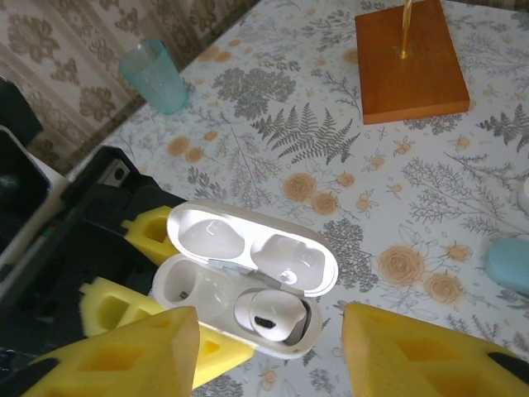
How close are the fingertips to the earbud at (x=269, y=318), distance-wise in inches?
0.3

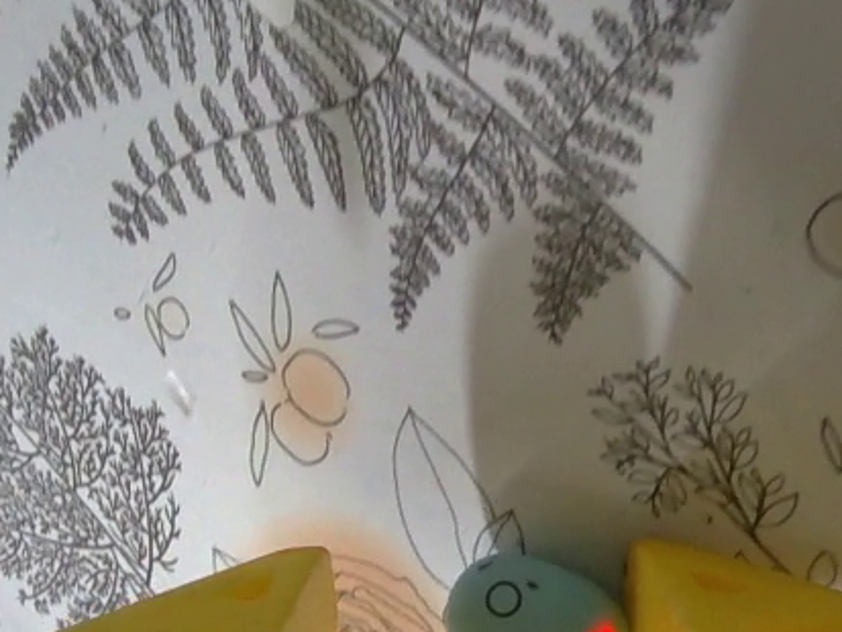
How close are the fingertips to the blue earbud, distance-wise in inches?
0.3

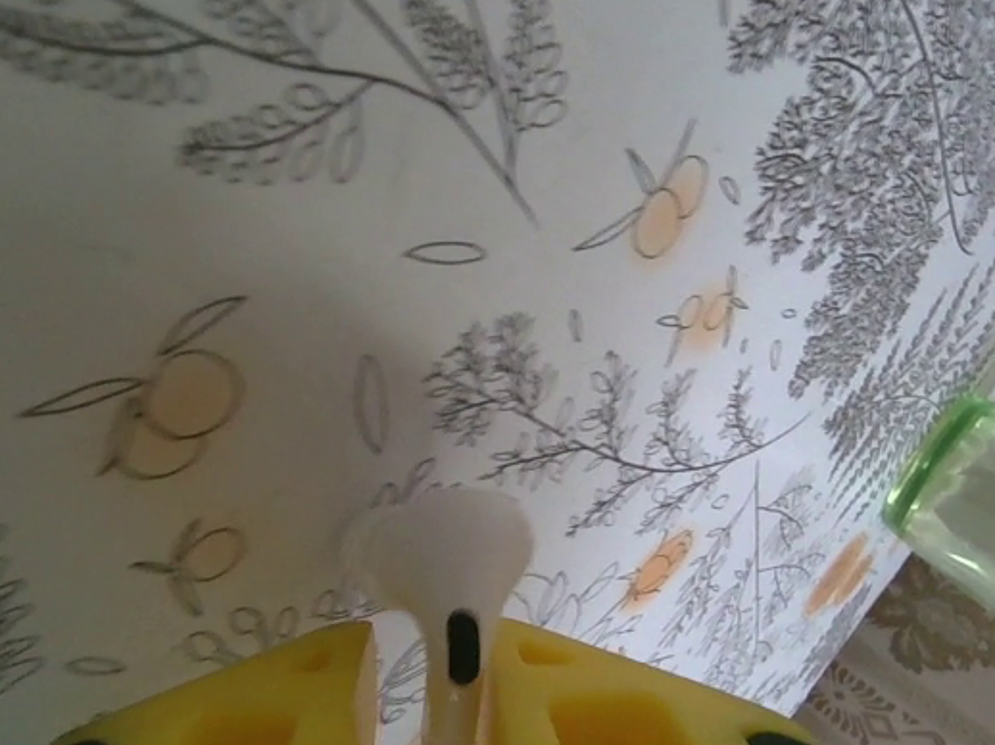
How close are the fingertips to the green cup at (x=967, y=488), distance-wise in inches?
10.2

